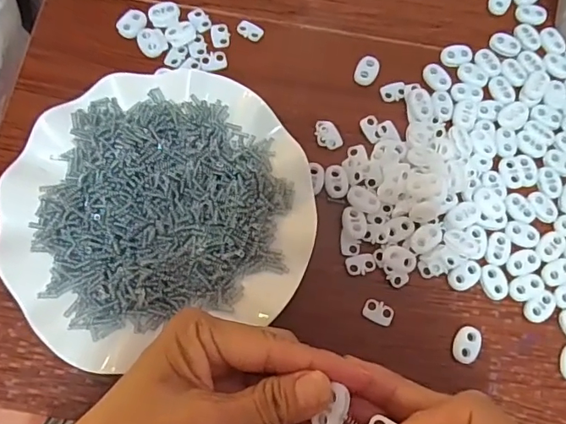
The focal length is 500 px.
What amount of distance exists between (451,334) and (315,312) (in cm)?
8.6

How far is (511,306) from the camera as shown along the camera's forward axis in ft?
1.05

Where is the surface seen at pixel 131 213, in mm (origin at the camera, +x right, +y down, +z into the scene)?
(-94, 1, 310)

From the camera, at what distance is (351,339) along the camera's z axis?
31.1 cm

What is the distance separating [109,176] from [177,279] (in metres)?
0.08

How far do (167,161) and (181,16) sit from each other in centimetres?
12.1

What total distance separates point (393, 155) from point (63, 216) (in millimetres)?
213

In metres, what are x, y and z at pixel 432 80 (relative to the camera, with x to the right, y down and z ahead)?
(0.107, -0.094, 0.357)

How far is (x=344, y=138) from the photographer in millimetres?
345

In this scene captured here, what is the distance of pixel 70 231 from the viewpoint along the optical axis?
301 mm

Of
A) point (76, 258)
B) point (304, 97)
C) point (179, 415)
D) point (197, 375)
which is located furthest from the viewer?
point (304, 97)

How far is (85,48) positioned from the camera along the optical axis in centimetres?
35.9

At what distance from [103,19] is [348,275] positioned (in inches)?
9.88

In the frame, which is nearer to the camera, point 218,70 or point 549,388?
point 549,388

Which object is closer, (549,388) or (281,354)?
(281,354)

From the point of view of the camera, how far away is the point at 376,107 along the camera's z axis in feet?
1.16

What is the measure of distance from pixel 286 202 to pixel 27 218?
0.16m

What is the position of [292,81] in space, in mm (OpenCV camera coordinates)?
(7, -93, 356)

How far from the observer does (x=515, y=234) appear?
328 mm

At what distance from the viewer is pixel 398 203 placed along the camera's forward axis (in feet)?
1.08

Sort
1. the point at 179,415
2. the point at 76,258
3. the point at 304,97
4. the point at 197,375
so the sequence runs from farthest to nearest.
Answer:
the point at 304,97, the point at 76,258, the point at 197,375, the point at 179,415

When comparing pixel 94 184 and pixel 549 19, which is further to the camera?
pixel 549 19

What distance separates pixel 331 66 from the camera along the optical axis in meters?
0.36
